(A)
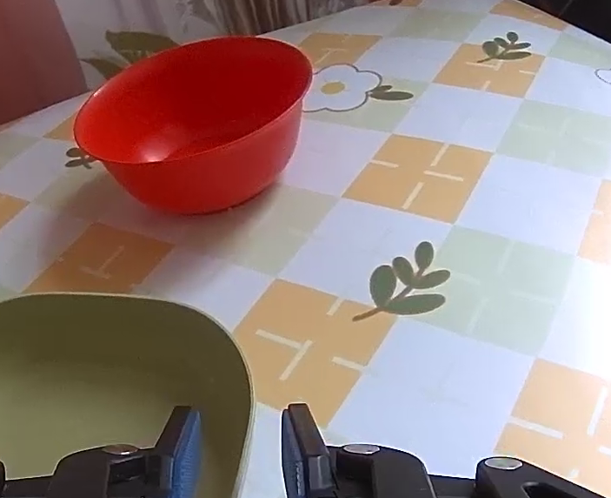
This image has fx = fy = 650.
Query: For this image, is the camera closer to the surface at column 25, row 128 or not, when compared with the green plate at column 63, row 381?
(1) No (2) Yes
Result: (1) No
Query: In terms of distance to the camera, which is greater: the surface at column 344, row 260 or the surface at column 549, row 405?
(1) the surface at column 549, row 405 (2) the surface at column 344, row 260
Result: (2) the surface at column 344, row 260
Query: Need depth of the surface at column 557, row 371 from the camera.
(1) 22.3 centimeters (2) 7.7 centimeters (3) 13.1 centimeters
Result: (1) 22.3 centimeters
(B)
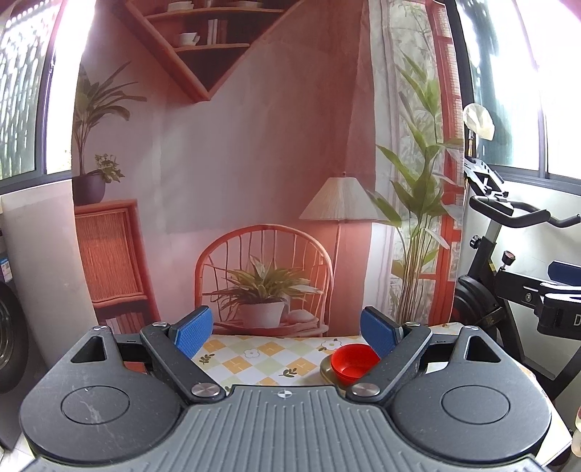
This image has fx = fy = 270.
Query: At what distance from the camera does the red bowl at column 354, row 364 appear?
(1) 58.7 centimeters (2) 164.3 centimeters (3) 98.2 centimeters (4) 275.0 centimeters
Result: (1) 58.7 centimeters
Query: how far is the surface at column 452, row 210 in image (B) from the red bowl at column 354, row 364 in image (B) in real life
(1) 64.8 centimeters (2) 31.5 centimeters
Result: (1) 64.8 centimeters
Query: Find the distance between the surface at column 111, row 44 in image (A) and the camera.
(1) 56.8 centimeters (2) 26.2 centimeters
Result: (1) 56.8 centimeters
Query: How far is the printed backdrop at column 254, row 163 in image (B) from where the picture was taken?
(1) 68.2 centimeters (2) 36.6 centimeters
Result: (1) 68.2 centimeters
